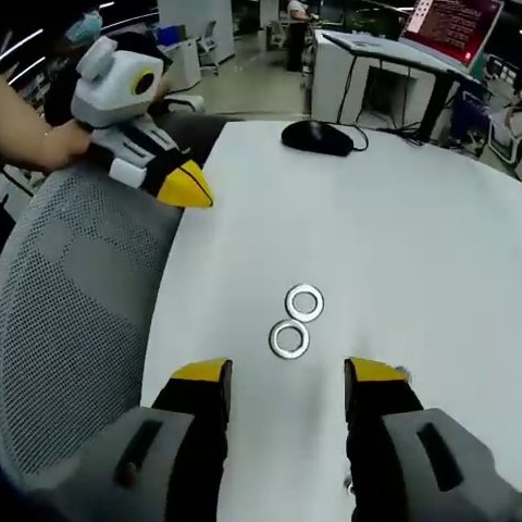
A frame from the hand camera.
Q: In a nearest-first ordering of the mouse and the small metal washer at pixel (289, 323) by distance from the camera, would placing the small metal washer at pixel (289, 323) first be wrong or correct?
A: correct
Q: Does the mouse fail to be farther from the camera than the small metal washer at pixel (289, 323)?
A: no
